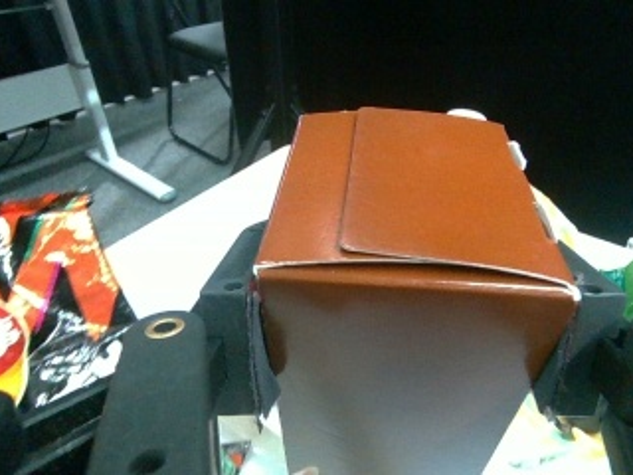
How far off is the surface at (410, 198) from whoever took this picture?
8.7 centimetres or so.
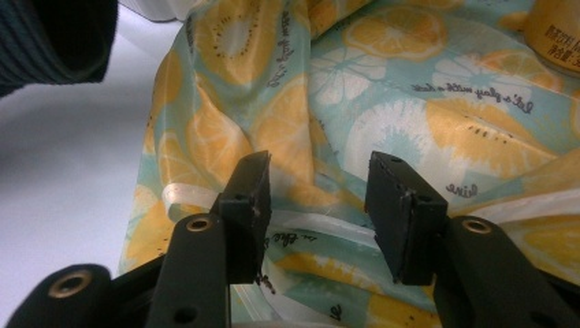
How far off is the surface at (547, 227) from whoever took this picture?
7.8 centimetres or so.
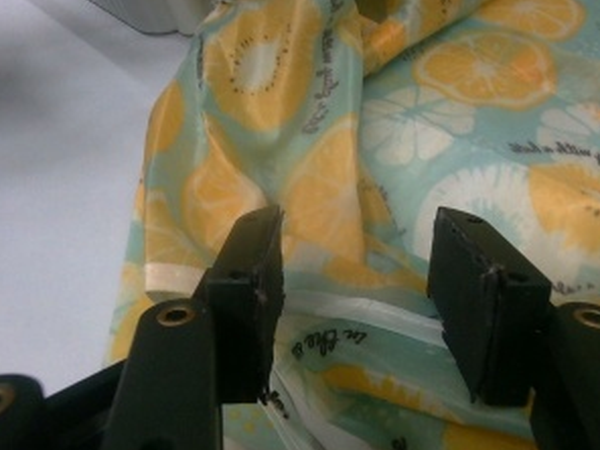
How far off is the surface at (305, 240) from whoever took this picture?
10.4 centimetres or so.
